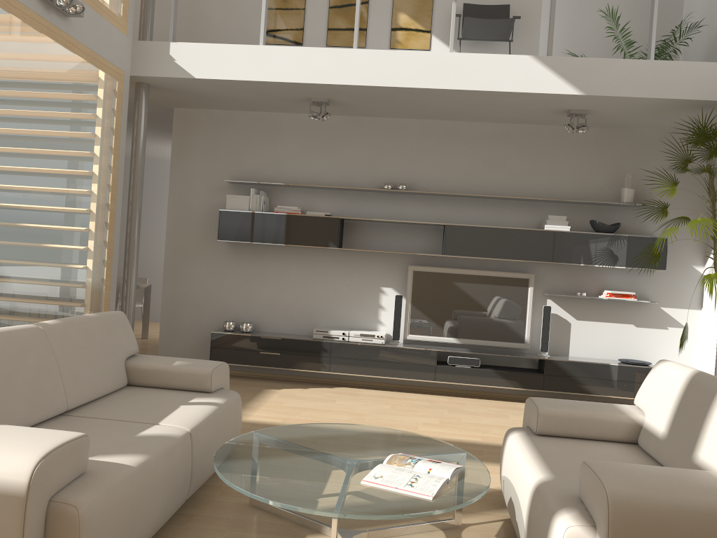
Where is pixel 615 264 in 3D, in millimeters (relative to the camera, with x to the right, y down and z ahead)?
(2379, -42, 5741)

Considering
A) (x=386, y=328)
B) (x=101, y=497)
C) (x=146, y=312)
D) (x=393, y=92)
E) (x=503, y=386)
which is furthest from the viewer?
(x=146, y=312)

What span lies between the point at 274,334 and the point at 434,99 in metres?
2.72

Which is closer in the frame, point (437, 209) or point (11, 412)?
point (11, 412)

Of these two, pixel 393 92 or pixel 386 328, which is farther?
pixel 386 328

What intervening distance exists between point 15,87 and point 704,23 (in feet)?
21.1

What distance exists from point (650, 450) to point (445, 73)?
335cm

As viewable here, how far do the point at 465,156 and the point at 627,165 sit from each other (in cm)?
156

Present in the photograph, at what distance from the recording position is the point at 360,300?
626 cm

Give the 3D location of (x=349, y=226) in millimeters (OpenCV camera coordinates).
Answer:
(-95, -427, 6262)

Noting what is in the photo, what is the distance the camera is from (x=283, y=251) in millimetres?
6327

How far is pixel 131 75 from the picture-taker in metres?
5.32

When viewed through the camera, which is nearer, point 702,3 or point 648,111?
point 648,111

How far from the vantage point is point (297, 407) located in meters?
5.17

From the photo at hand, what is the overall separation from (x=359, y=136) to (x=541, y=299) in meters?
2.42

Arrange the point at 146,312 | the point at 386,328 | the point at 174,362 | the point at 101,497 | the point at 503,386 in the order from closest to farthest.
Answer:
the point at 101,497, the point at 174,362, the point at 503,386, the point at 386,328, the point at 146,312

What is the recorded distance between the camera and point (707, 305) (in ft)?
19.2

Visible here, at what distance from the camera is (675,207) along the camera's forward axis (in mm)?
5975

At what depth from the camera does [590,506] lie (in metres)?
2.15

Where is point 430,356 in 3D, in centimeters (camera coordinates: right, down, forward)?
(69, 83, 590)

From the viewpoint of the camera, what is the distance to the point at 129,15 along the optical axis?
17.2 ft

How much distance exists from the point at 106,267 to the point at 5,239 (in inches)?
51.1

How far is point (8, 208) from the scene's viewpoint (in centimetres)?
387
